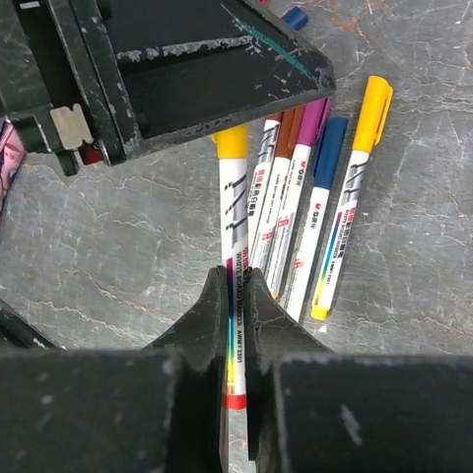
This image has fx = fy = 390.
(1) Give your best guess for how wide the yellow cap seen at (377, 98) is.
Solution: I'd say 1.5 cm.
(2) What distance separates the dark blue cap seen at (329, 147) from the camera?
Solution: Maybe 22.2 cm.
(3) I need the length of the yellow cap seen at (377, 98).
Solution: Maybe 4.0 cm.
